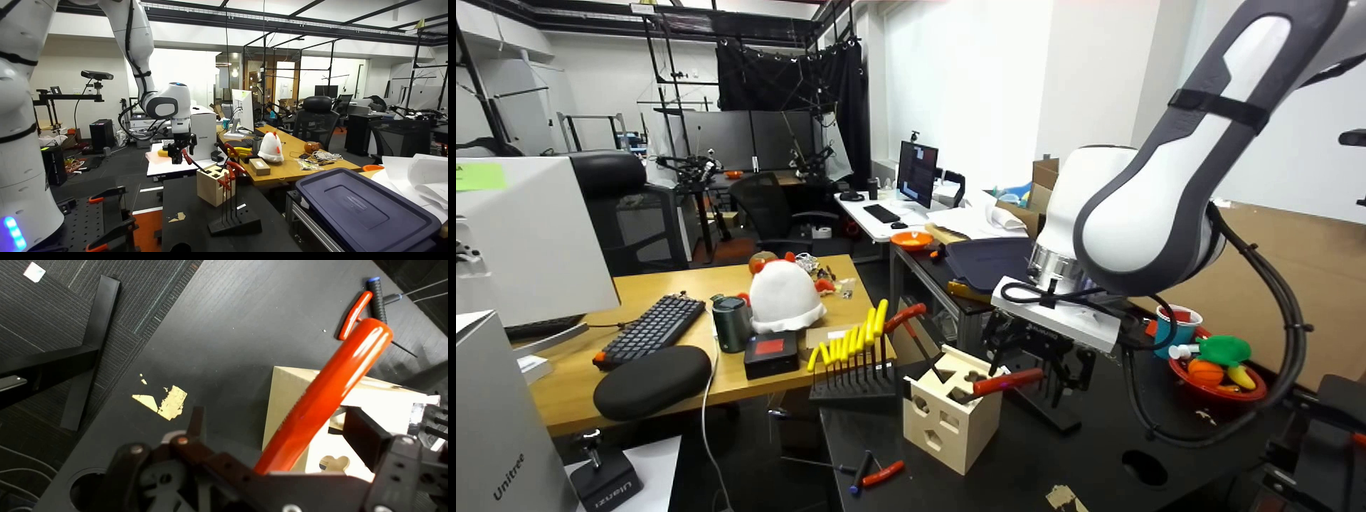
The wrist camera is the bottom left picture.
**Question:** Compute the depth of the screwdriver at column 378, row 302 in camera coordinates. (Unit: inches) Roughly is fine.
**Answer:** about 15in

**Question:** what's the real distance the screwdriver at column 378, row 302 to the orange handle at column 327, row 396
(Unit: inches) Roughly is fine.
**Answer:** about 13in

**Question:** Need the closer of the orange handle at column 327, row 396 and the table at column 238, row 330 to the camera.
**Answer:** the orange handle

**Question:** How much distance lies between the table at column 238, row 330 and the spot at pixel column 430, row 369, point to point in inches? Roughly is fine.
**Answer:** about 13in

**Question:** So how far away from us is the spot at pixel column 150, row 393 in this picture in inches? Roughly is fine.
**Answer:** about 15in

**Question:** Using depth, how far is the loose handle at column 355, row 315 from the spot at pixel column 78, row 389 in inches? Roughly is fine.
**Answer:** about 39in

**Question:** Is the spot at pixel column 430, row 369 more in the foreground than the spot at pixel column 67, row 399? Return a boolean.
**Answer:** true

